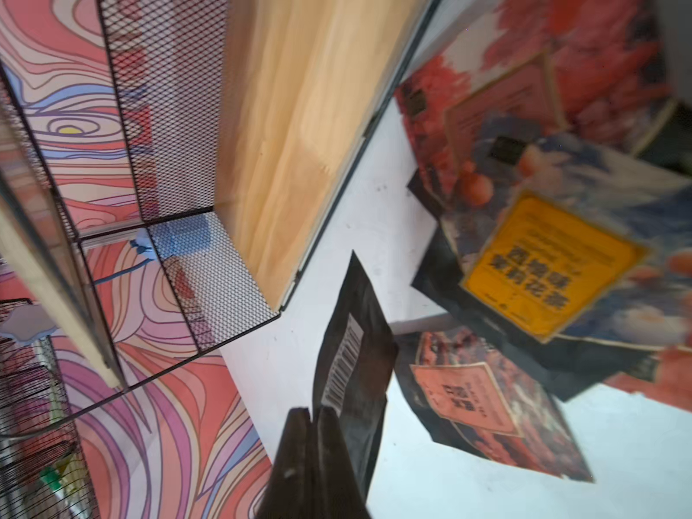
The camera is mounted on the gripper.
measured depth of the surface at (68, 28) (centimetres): 38.3
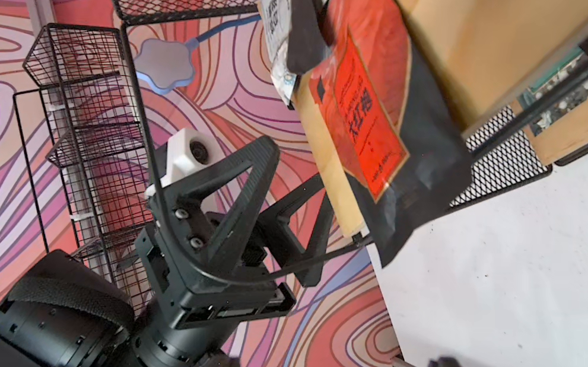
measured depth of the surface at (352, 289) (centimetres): 67.4
